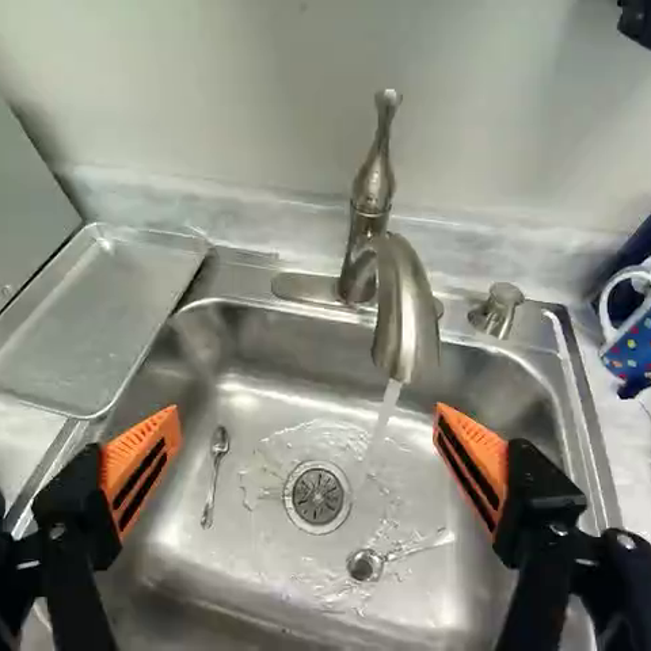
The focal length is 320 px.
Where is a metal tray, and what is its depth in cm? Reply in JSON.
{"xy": [80, 320], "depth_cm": 47.0}
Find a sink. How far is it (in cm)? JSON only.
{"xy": [213, 578], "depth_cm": 47.6}
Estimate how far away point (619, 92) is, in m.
0.310
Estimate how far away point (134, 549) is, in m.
0.464
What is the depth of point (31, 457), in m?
0.366
